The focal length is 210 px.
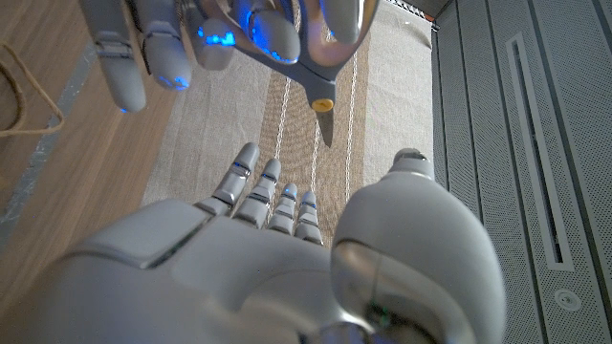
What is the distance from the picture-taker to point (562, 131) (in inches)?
38.50

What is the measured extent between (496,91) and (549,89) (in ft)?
0.819

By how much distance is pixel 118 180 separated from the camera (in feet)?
1.225

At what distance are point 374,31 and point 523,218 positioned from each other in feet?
3.547

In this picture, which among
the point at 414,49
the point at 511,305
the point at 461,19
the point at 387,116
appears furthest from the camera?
the point at 461,19

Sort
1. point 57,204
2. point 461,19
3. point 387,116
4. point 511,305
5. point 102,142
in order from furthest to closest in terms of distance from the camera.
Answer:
point 461,19 → point 511,305 → point 387,116 → point 102,142 → point 57,204

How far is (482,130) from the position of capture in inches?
51.77

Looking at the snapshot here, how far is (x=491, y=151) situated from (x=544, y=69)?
1.396 ft

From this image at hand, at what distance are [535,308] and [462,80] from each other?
4.348 ft

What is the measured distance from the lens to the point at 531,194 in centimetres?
102.7

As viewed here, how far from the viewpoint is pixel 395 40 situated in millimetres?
831

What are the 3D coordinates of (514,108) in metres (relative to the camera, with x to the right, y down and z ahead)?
(1.131, -0.364, 1.175)

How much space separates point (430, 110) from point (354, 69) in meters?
0.332

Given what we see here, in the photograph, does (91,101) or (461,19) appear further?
(461,19)

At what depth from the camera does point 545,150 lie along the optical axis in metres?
1.017

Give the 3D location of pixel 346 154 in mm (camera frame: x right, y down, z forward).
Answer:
(112, -71, 648)

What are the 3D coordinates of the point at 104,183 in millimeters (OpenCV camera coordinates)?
(-328, 6, 341)

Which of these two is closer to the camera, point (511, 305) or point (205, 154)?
point (205, 154)

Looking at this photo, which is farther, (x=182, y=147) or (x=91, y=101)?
(x=182, y=147)

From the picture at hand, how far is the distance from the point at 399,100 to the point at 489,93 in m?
1.008

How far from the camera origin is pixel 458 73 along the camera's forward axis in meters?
1.580

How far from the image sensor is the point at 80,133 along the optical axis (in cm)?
27.6

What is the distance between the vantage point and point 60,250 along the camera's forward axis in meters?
0.282
